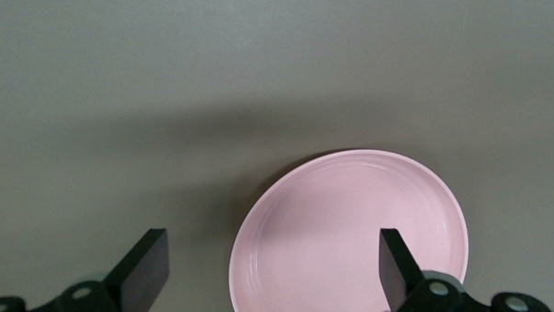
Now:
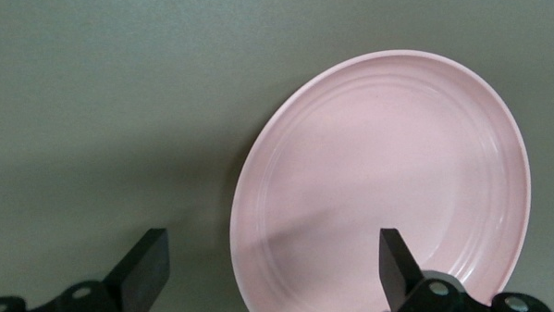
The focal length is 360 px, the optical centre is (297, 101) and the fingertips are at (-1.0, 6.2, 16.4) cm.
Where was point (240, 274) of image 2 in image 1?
[234, 292]
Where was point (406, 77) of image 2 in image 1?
[381, 164]
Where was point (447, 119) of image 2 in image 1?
[410, 198]
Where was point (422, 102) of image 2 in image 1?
[392, 182]
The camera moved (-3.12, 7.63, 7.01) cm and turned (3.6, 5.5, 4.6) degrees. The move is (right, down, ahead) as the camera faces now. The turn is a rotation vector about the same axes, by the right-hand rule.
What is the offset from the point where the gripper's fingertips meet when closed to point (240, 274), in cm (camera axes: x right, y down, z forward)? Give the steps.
Same point in image 1: (234, 292)
Lens distortion: small
Corrected for the turn = (234, 292) rotated by (-3.6, -5.5, -4.6) degrees = (212, 333)
Shift in y = 333 - 274 = 59 px
Pixels from centre = 333 - 101 = 232 px
Depth = (focal length * move down - pixels from centre * move ahead) / shift = (360 * 7.63 - 232 * 7.01) / 59 = (2746.8 - 1626.32) / 59 = 1120.48 / 59 = 19.0 cm
Right of the camera = (x - centre x) * depth / focal length = (240 - 297) * 19.0 / 360 = -3.0 cm
Down from the camera = (y - centre y) * depth / focal length = (274 - 101) * 19.0 / 360 = 9.1 cm
Offset = (right, down, depth) - fingertips = (-3.0, 9.1, 19.0) - (-1.0, 6.2, 16.4) = (-2.0, 2.9, 2.6) cm
Between the fingers? no
